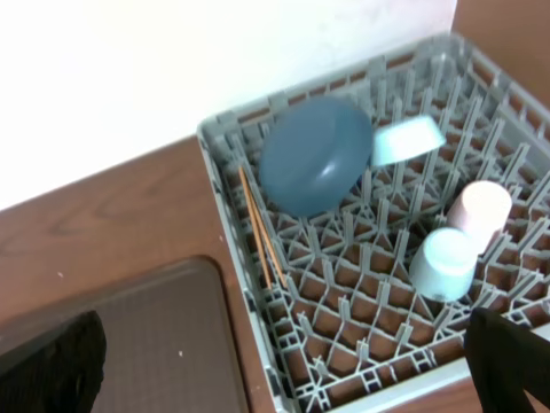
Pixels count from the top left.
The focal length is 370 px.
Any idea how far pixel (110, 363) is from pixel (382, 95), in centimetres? 61.3 cm
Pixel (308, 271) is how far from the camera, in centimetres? 54.4 cm
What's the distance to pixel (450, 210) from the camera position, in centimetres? 51.4 cm
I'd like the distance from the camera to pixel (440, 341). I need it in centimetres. 46.3 cm
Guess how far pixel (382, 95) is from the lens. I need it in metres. 0.651 m
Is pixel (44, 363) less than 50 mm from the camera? No
